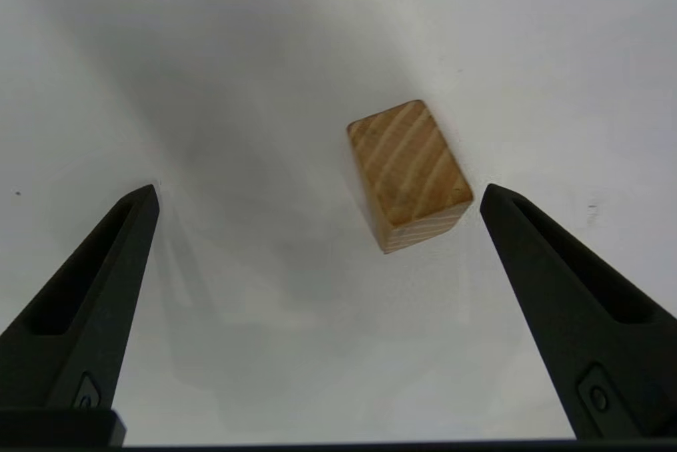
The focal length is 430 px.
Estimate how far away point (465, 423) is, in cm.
19.7
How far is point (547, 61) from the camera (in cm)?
13.0
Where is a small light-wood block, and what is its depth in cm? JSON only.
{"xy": [417, 187], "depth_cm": 12.2}
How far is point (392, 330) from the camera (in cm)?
16.7
